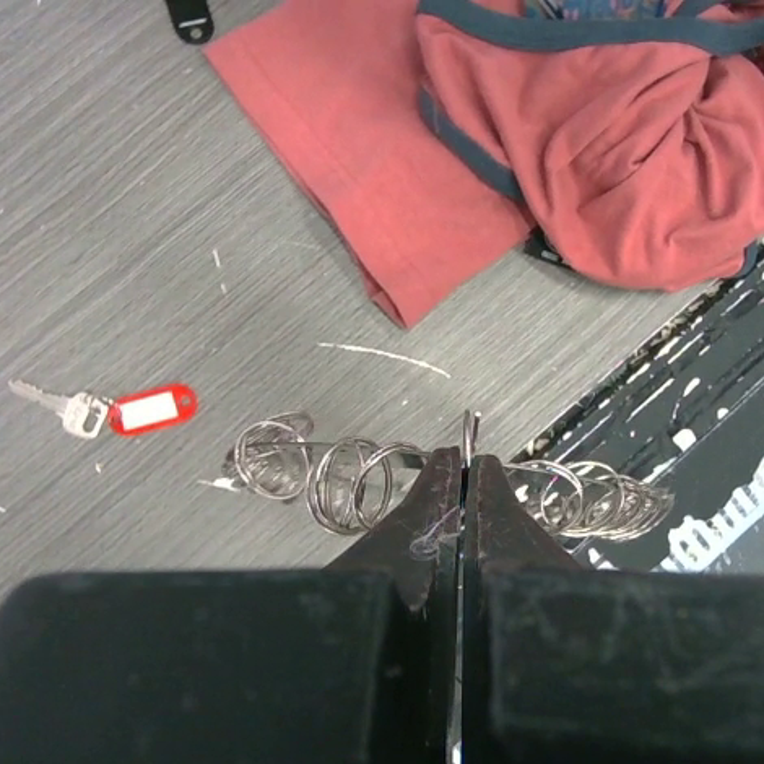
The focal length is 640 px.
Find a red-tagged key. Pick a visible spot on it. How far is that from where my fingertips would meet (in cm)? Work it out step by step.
Where the fingertips would meet: pixel (458, 465), depth ≈ 14.9 cm
Red-tagged key: pixel (169, 405), depth ≈ 35.8 cm
Ahead = object depth − fingertip depth = 35.8 − 14.9 = 20.9 cm
Right of the fingertips ≈ -16.6 cm
Down from the fingertips ≈ -1.0 cm
Straight-line distance = √(ahead² + right² + down²) = √(20.9² + (-16.6)² + (-1.0)²) = 26.7 cm
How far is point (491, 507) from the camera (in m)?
0.107
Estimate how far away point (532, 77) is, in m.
0.342
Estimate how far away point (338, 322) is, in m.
0.372
